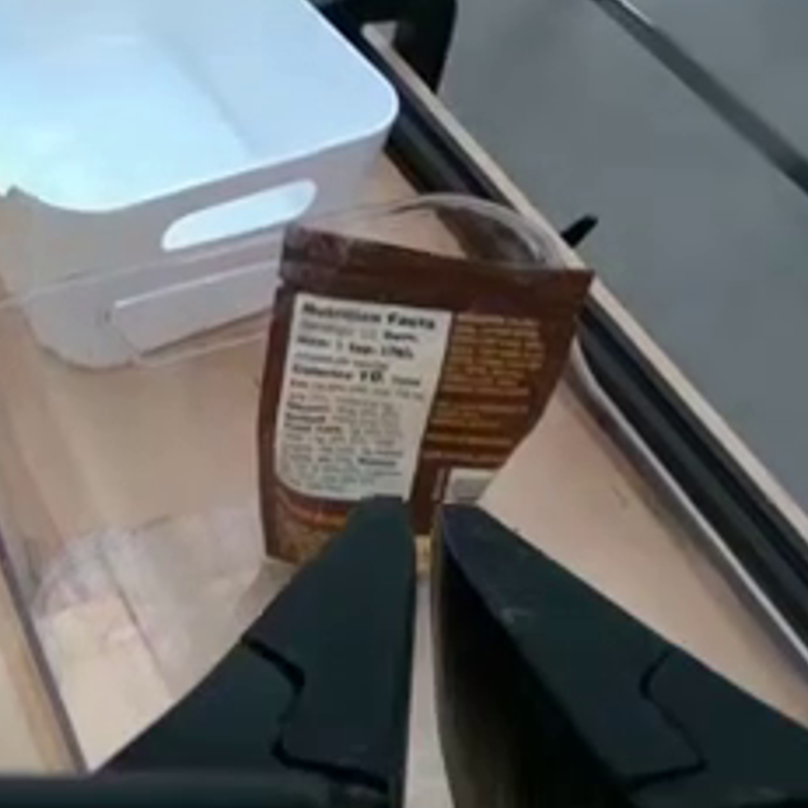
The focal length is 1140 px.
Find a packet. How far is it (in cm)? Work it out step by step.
Location: (424, 337)
Edge pixels: (264, 389), (526, 430)
Size in the image = sqrt((526 - 264)^2 + (430 - 389)^2) = 265 px
Actual size ≈ 7.3 cm
Distance from the camera = focal length * actual size / size in the image = 1140 * 7.3 / 265 = 31.4 cm
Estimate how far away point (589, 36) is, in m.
2.302
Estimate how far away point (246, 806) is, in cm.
3.5
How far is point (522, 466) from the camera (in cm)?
40.3
